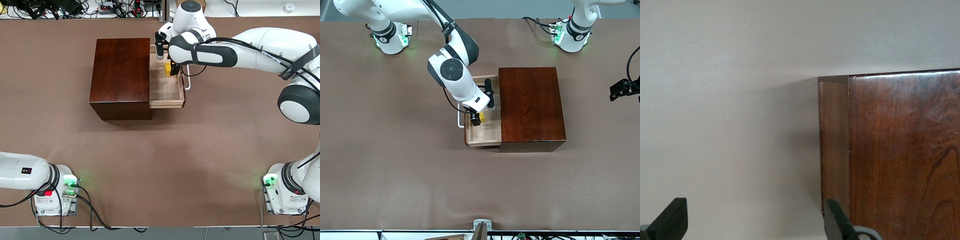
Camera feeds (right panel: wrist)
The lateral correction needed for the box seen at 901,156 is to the right.
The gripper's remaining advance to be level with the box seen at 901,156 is 7.5in.
